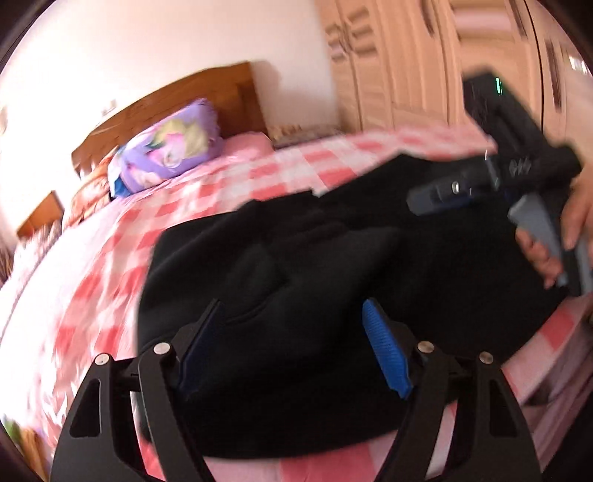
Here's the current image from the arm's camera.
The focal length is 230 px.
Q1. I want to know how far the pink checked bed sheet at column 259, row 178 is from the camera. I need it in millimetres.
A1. About 447 millimetres from the camera.

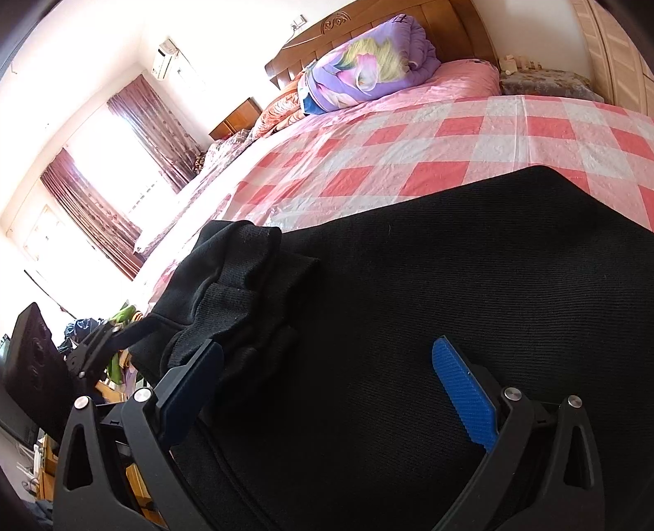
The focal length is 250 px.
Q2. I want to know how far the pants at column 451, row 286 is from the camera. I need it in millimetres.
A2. About 122 millimetres from the camera.

